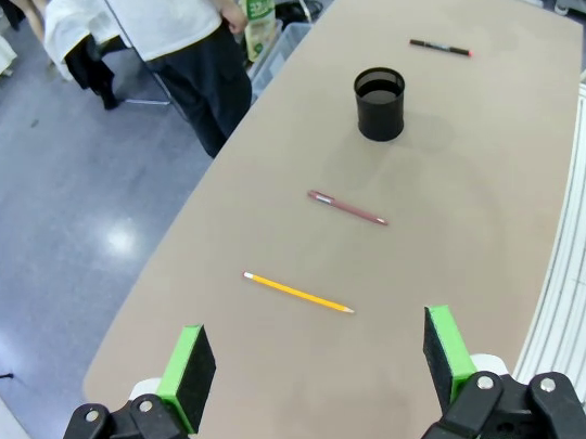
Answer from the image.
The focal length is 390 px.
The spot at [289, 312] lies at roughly 0.6 m from the camera.
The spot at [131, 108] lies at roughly 2.3 m from the camera.
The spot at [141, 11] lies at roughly 1.0 m from the camera.
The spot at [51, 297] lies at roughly 1.8 m from the camera.
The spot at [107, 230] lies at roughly 1.9 m from the camera.
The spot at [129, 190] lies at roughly 2.0 m from the camera.
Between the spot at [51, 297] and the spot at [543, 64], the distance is 2.3 m.
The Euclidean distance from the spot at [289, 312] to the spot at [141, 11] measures 0.9 m.
